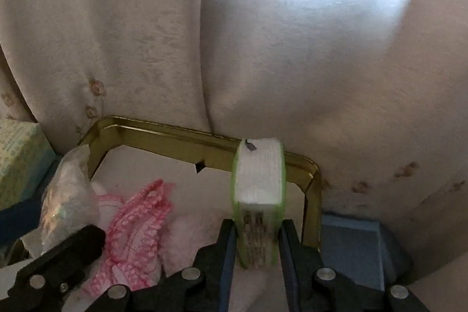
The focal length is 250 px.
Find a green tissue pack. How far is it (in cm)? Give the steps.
Position in the image: (259, 192)
Edges: (231, 203), (284, 203)
Size in the image = 284 − 231 = 53 px
Physical size ≈ 2.2 cm
Depth = focal length × physical size / size in the image = 250 × 2.2 / 53 = 10.4 cm
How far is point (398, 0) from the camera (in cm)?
7.8
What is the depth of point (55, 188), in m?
0.090
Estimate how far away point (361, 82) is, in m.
0.118
